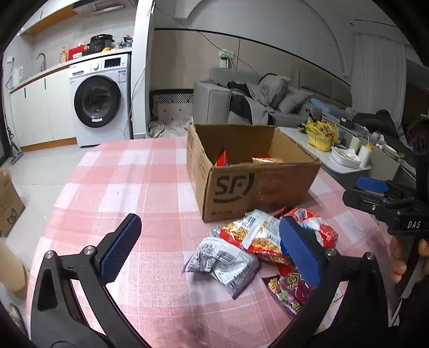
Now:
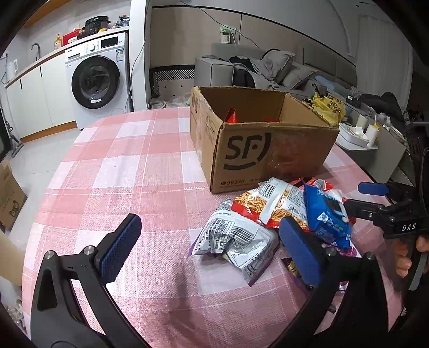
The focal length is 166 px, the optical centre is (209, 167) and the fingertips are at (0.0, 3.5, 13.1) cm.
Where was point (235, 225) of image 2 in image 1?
[220, 249]
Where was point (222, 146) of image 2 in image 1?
[212, 184]
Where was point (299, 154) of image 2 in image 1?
[283, 187]
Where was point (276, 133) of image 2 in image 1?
[260, 172]
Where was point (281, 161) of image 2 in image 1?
[265, 194]
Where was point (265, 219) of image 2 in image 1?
[246, 245]
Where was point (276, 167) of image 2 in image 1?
[261, 199]
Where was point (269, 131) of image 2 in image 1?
[253, 171]
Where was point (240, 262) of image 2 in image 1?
[224, 279]
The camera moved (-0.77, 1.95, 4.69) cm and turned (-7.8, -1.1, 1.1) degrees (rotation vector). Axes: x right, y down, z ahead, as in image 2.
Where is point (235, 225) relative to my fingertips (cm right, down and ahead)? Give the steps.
Same point in image 1: (220, 249)
Lens distortion: too large to triangulate
Depth ≈ 18.8 cm
Right of the camera ≈ 3.2 cm
Down from the camera ≈ 6.9 cm
Offset = (right, down, depth) − fingertips = (3.2, 6.9, 18.8) − (0.0, 3.5, 13.1) = (3.2, 3.4, 5.7) cm
Would the fingertips close on that exact spot? no
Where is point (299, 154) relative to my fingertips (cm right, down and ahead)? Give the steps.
Same point in image 1: (283, 187)
Lens distortion: too large to triangulate
Depth ≈ 26.9 cm
Right of the camera ≈ 16.6 cm
Down from the camera ≈ -2.5 cm
Offset = (right, down, depth) − fingertips = (16.6, -2.5, 26.9) − (0.0, 3.5, 13.1) = (16.6, -6.0, 13.8) cm
Would the fingertips close on that exact spot? no
